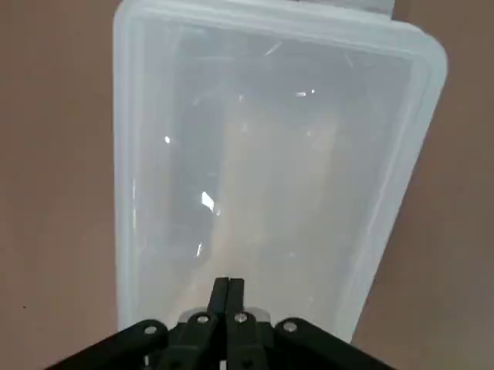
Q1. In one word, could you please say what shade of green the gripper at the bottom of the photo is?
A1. Black.

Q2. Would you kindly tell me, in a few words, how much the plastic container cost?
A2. Sorry, the photo can't show that.

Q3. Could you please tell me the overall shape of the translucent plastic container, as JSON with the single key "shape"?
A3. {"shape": "rectangular with rounded corners"}

Q4. Say whether the spot near (262, 154) is less than 5.9 cm from the pincer tips. (yes/no)
A4. No.

